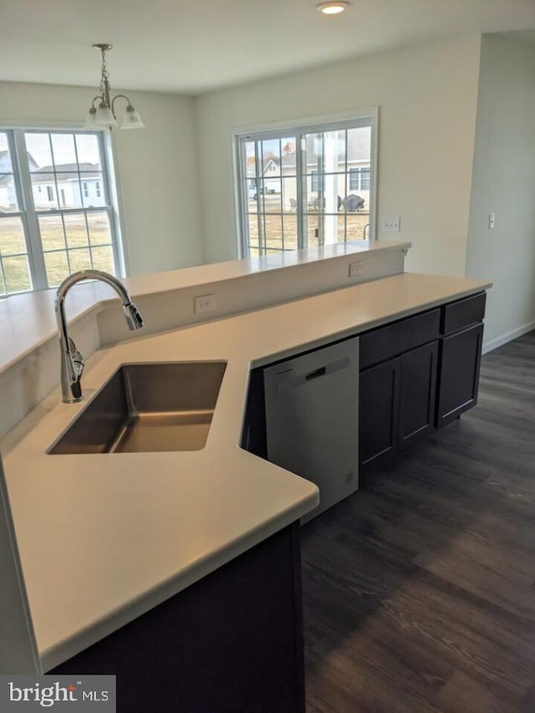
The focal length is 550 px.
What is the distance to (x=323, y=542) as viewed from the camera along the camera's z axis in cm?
240

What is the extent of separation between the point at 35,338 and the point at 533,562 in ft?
6.81

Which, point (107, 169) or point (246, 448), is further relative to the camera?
point (107, 169)

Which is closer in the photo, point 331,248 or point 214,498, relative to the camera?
point 214,498

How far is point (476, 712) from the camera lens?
1.61m

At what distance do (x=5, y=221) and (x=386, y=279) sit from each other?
12.7 ft

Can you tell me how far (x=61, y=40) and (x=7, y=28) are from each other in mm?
401

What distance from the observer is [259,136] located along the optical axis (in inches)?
229

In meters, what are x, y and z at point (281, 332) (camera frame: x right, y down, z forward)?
(0.06, -0.11, 2.40)

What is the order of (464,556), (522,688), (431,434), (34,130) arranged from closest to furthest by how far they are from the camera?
(522,688)
(464,556)
(431,434)
(34,130)

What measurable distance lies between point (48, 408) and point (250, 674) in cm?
96

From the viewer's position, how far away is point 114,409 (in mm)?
1932

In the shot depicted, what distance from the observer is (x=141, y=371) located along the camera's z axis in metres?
2.05

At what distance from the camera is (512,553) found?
2.30 meters

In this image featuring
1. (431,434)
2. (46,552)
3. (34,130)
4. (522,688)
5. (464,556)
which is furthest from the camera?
(34,130)

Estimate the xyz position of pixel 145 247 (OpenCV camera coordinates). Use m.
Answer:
(-1.39, -1.24, 6.29)

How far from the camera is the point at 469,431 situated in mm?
3414

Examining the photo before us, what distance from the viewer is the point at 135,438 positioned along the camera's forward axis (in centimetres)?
192

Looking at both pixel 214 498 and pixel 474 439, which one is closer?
pixel 214 498

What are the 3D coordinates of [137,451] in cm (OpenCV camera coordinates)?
(-43, 32, 183)

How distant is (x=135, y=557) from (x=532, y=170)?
16.9 ft

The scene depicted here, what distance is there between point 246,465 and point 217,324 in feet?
4.44

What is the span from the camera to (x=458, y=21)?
11.6 ft
